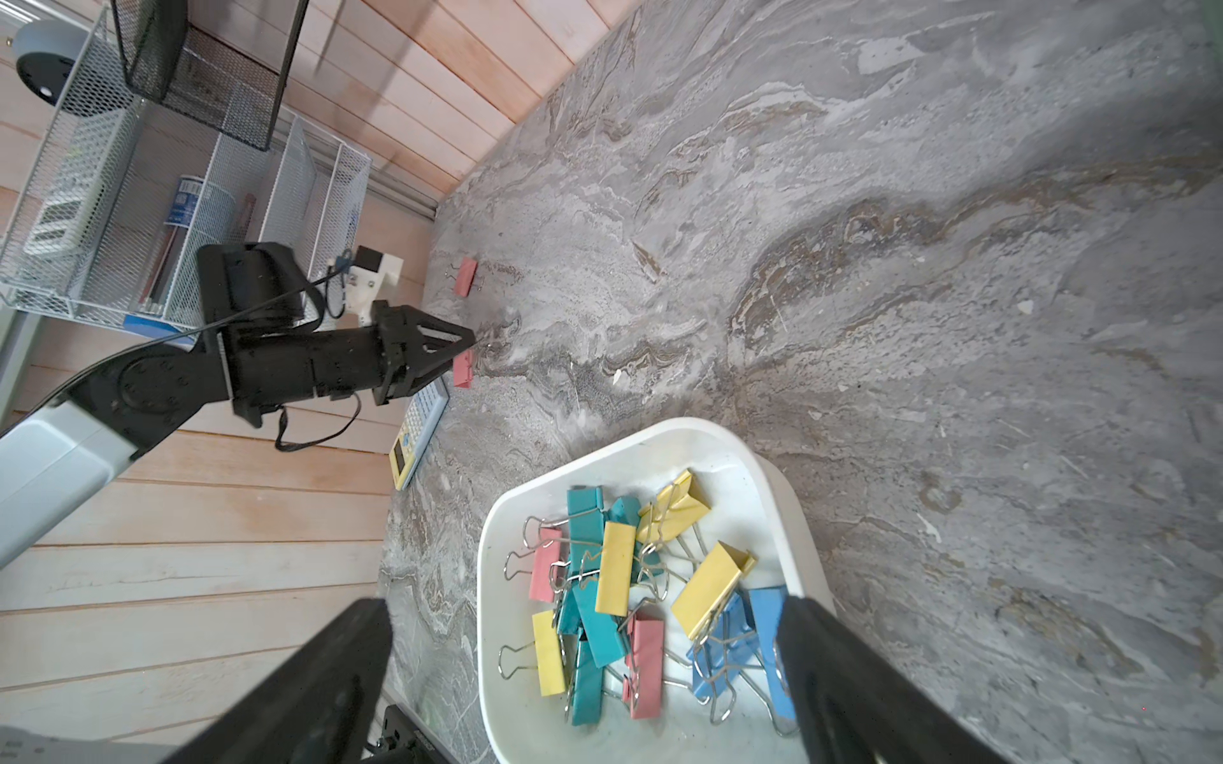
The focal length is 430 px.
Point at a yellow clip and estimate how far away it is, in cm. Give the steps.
Position in the image: (728, 563)
Edges: (680, 623), (739, 550)
Apparent size = √((739 − 680)² + (623 − 550)²) = 94 px
Actual size ≈ 5.4 cm
Depth = focal length × actual size / apparent size = 430 × 5.4 / 94 = 24.7 cm
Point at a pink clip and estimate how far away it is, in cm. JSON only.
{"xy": [550, 534], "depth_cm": 34.6}
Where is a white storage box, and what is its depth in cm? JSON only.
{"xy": [664, 449], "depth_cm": 25.6}
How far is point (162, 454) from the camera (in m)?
0.583
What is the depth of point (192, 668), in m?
0.572
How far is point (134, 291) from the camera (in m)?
0.525
